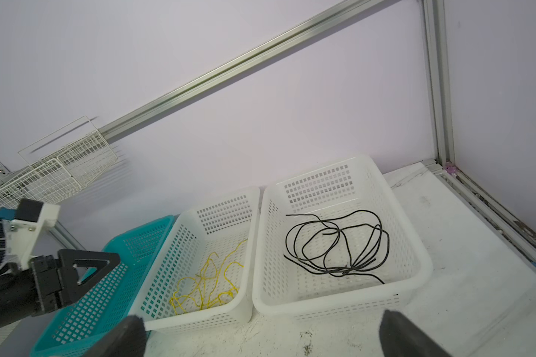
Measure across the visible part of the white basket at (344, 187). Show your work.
Physical size ≈ 26.5 cm
Edges: (257, 248), (412, 226)
Size in the image = √((412 - 257)² + (248 - 226)²) = 157 px
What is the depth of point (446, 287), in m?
0.397
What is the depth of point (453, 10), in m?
0.461
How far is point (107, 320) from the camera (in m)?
0.673
